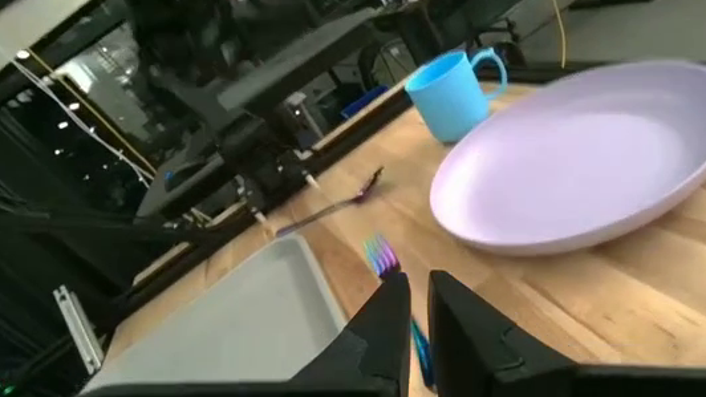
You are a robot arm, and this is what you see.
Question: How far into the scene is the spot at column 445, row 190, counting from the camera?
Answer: 43.4cm

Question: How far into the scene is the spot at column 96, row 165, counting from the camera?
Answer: 351.1cm

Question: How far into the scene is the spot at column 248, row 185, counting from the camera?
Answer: 77.8cm

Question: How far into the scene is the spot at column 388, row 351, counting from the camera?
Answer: 6.3cm

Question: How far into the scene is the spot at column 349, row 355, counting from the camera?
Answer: 6.2cm

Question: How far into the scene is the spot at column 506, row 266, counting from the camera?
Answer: 34.0cm

